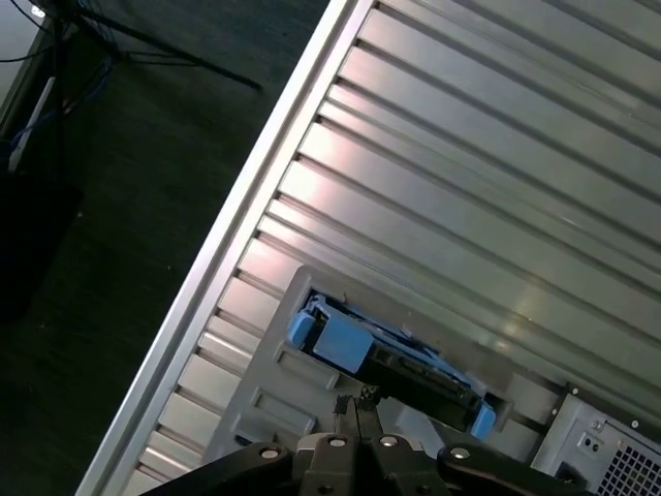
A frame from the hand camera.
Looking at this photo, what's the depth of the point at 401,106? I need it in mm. Roughly 373 mm.
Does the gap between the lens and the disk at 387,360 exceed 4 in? yep
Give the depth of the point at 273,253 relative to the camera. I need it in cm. Its depth is about 37.2 cm.
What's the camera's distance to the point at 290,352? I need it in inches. Somewhere near 13.9 in.
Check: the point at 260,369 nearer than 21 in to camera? yep
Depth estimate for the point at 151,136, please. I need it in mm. About 1197 mm.
